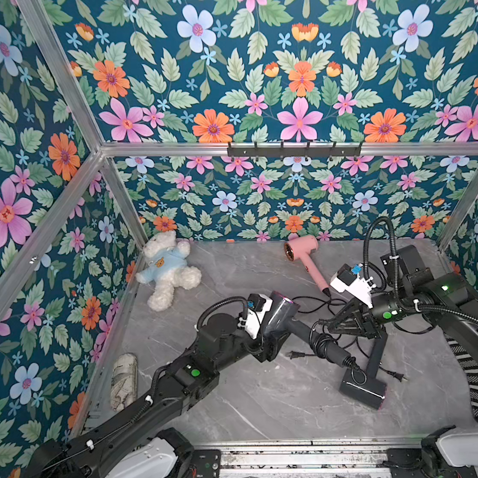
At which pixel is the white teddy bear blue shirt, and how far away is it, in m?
(165, 256), 1.067 m
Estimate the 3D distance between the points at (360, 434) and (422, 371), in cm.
26.4
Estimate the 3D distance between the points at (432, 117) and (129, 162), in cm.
91.7
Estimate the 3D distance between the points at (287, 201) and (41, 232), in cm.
72.5
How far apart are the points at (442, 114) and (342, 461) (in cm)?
96.6
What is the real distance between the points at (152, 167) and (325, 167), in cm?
56.0
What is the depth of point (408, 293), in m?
0.557
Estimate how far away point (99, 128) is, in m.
0.918
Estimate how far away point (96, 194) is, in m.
0.975
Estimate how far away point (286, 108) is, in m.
0.870
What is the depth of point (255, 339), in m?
0.676
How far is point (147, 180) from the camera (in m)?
1.046
